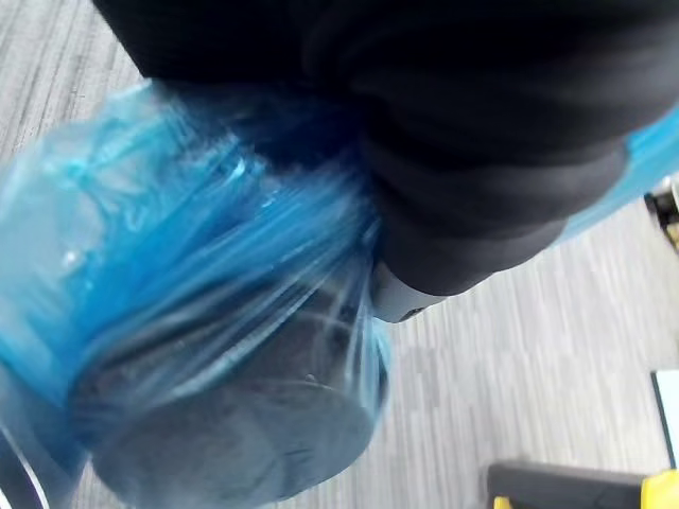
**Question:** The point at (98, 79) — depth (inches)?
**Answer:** The camera is 21.3 inches from the point at (98, 79).

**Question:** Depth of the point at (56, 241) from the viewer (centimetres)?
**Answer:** The camera is 11.2 centimetres from the point at (56, 241).

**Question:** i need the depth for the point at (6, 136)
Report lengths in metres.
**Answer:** That's 0.452 metres.

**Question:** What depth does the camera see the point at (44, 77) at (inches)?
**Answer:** Roughly 19.4 inches from the viewpoint.

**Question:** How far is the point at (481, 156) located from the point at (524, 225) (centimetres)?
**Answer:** Just about 2.2 centimetres.

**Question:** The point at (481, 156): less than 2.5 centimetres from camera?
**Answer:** nope

